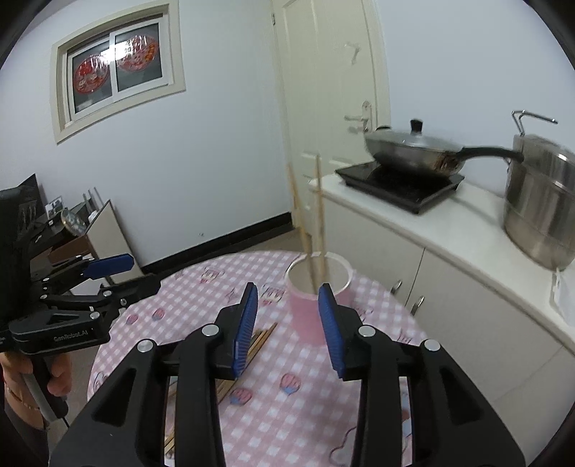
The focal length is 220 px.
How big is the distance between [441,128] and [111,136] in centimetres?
180.6

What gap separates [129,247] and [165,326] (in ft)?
4.727

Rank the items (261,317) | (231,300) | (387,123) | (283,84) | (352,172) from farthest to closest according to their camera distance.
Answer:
(283,84)
(387,123)
(352,172)
(231,300)
(261,317)

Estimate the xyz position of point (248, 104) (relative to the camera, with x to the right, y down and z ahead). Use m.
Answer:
(-0.279, -0.944, 1.398)

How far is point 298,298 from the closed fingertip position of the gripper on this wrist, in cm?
11.4

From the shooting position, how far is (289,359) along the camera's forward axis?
0.888 ft

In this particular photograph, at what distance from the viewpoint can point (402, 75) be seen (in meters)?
0.625

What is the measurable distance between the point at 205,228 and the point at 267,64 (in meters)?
1.367

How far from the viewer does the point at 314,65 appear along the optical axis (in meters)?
1.008

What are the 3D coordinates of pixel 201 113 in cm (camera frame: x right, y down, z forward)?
(-58.1, -82.9, 128.2)

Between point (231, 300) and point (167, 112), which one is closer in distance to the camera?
point (231, 300)

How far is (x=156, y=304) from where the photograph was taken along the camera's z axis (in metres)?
0.373

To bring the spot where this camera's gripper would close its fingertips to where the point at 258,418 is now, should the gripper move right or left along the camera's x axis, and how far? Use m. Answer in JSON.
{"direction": "left", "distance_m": 0.034}

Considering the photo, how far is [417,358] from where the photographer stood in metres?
0.063

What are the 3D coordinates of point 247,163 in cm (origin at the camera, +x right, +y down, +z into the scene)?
(-29.3, -53.8, 160.1)

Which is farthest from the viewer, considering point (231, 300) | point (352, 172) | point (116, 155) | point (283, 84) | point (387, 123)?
point (283, 84)

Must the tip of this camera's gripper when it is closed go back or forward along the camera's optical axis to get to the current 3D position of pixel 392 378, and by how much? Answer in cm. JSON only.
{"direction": "back", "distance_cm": 7.7}

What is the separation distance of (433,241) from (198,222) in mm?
1582

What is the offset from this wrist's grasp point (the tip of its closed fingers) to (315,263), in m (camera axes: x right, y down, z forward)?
(0.037, 0.001, 0.162)

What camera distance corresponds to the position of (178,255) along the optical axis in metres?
1.620

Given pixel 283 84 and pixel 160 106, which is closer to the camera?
pixel 160 106

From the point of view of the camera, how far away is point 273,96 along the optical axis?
144.6cm

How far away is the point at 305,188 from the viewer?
162.7 centimetres

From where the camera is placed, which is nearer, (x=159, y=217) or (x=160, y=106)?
(x=160, y=106)

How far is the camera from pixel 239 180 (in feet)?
5.357

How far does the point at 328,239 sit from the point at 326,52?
1022 millimetres

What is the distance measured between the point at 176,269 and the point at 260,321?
1.529 m
